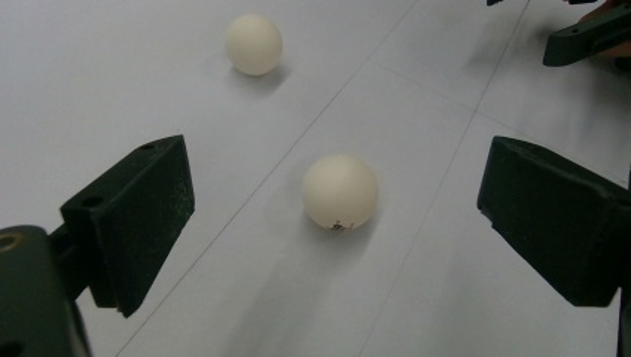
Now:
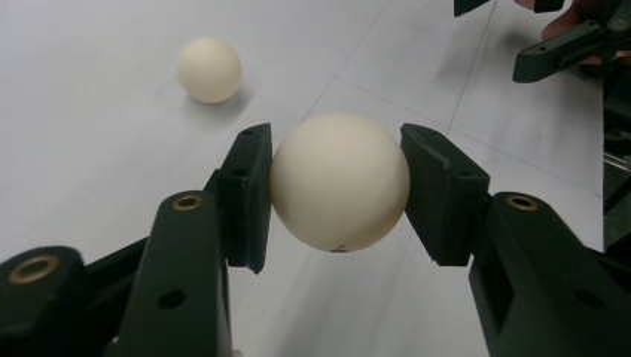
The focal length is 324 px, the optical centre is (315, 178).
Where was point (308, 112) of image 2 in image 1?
[341, 89]
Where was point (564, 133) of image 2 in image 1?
[593, 123]
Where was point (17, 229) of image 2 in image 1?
[82, 171]
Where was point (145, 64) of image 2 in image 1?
[193, 40]
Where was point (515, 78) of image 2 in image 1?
[545, 61]
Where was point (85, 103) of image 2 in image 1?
[141, 71]
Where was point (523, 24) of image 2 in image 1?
[557, 19]
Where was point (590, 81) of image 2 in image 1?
[624, 76]
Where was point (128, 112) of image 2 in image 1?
[178, 80]
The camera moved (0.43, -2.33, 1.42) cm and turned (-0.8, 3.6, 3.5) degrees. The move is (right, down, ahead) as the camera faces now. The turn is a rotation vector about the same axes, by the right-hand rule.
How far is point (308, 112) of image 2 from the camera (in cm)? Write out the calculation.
In image 1: (341, 89)
Lens distortion: small
Without the rotation = (341, 89) rotated by (0.8, -3.6, -3.5) degrees = (315, 84)
Parallax in y = 84 - 112 = -28 px
Pixels from centre = 84 - 178 = -94 px
Depth = (focal length * move down - pixels from centre * move ahead) / parallax = (324 * (-2.33) - (-94) * 1.42) / (-28) = (-754.92 - (-133.48)) / (-28) = -621.44 / (-28) = 22.2 cm
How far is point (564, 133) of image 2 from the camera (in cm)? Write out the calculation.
In image 1: (593, 123)
Lens distortion: small
Without the rotation = (593, 123) rotated by (0.8, -3.6, -3.5) degrees = (556, 106)
Parallax in y = 106 - 133 = -27 px
Pixels from centre = 106 - 178 = -72 px
Depth = (focal length * move down - pixels from centre * move ahead) / parallax = (324 * (-2.33) - (-72) * 1.42) / (-27) = (-754.92 - (-102.24)) / (-27) = -652.68 / (-27) = 24.2 cm
